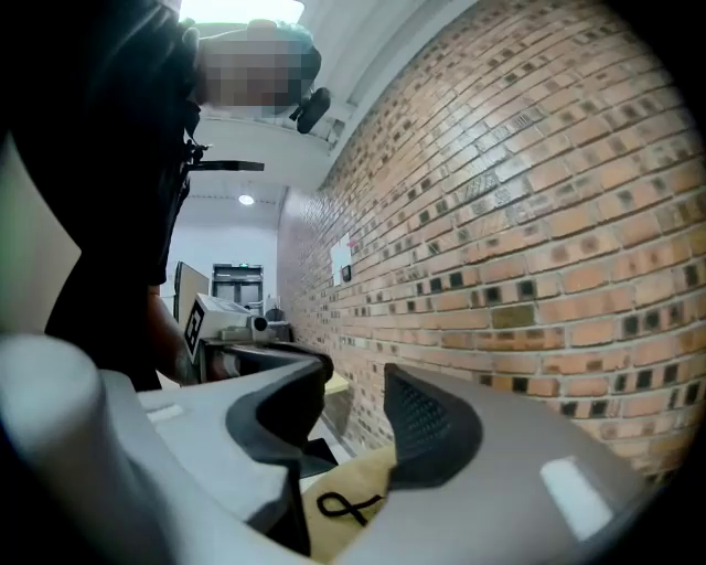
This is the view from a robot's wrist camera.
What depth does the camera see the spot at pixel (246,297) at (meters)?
5.269
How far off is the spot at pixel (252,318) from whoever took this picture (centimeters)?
17.4
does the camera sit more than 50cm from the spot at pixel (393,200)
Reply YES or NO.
YES
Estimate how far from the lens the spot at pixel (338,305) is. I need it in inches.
47.0
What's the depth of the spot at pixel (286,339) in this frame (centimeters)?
260.7
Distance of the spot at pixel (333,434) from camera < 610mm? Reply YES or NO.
NO
